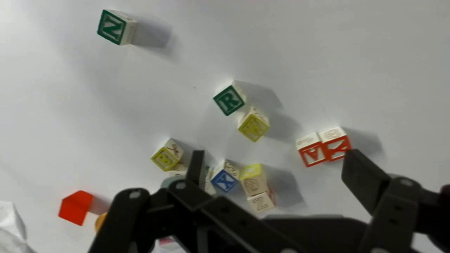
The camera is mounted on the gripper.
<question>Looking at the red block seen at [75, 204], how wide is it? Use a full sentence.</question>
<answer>The red block seen at [75, 204] is approximately 1.6 in in width.</answer>
